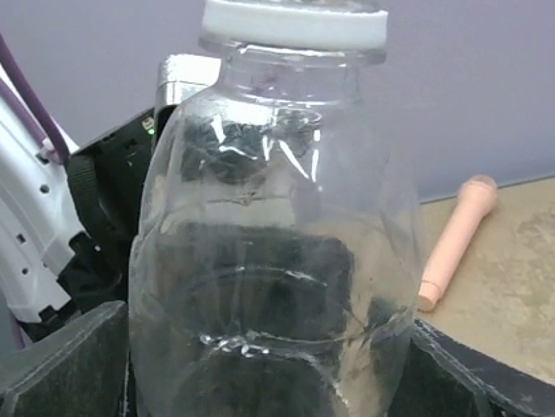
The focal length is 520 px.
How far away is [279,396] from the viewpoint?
0.295ft

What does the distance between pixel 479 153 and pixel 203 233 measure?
768 mm

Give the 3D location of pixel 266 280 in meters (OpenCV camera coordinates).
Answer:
(-0.002, 0.012, 0.087)

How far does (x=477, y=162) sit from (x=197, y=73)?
27.64 inches

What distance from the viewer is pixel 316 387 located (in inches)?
3.54

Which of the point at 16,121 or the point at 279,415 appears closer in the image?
the point at 279,415

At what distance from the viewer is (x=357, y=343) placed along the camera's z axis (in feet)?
0.297

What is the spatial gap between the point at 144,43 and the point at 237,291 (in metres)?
0.606

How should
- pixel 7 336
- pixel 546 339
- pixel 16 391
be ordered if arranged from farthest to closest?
pixel 7 336 > pixel 546 339 > pixel 16 391

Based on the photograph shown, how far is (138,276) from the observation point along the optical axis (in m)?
0.103

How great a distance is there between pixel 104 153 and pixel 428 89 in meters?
0.572

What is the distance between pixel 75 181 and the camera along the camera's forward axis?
0.823 feet

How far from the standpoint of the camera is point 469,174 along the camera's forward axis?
80.2 cm

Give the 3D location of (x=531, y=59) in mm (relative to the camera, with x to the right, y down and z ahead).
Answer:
(337, -197, 724)

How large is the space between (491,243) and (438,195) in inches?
6.75

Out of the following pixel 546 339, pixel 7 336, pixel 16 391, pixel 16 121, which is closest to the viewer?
pixel 16 391

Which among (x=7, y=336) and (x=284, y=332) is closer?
(x=284, y=332)

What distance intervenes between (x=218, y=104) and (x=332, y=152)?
0.022 metres

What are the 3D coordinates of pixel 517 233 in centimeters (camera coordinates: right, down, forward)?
(29.8, 3.1, 66.3)

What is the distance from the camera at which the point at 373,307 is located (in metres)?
0.090

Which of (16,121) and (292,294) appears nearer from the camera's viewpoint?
(292,294)

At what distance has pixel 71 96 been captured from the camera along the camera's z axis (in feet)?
2.130

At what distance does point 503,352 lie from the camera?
20.24 inches
